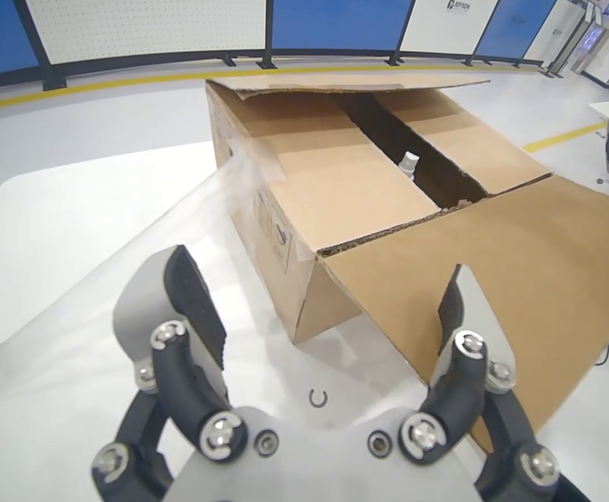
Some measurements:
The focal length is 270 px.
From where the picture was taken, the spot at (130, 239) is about 34.2 cm away.
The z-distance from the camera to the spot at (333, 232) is 17.3 cm.
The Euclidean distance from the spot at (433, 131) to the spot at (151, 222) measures 36.0 cm.
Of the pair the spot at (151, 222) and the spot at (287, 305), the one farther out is the spot at (151, 222).
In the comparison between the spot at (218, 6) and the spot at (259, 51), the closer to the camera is the spot at (218, 6).
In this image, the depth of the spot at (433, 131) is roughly 28.0 cm.
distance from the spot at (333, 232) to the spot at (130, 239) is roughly 28.9 cm
